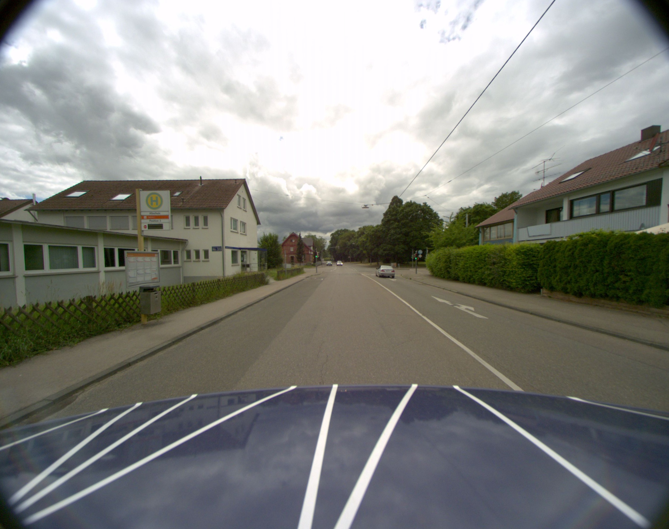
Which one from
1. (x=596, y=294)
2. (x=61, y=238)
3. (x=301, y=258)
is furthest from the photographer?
(x=301, y=258)

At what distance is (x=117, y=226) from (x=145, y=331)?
891 inches

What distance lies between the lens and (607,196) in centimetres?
1585

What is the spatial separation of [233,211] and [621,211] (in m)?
28.4

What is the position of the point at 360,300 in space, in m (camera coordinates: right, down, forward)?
(1.08, 1.45, 10.15)

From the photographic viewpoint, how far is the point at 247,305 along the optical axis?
952 cm

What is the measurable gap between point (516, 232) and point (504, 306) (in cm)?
1475

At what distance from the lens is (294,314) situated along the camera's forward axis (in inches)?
312

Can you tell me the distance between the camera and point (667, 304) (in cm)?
662

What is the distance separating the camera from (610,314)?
25.0 feet

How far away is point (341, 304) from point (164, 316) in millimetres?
5879

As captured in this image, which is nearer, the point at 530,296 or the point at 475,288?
the point at 530,296

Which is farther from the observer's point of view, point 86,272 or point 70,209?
point 70,209

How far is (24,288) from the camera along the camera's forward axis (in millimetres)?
10796

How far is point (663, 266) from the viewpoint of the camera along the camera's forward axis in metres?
6.59

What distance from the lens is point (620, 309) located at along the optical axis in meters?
7.69

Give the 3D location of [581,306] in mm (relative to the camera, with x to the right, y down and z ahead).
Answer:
(9341, 1514, 8927)

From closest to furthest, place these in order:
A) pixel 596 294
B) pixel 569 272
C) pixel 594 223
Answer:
1. pixel 596 294
2. pixel 569 272
3. pixel 594 223

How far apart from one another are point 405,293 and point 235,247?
58.9 ft

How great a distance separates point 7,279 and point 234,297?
30.9ft

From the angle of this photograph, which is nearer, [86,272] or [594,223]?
[86,272]

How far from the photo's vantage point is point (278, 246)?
42.6 metres

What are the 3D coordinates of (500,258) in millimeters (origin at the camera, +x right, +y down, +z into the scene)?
(9324, -489, 13335)
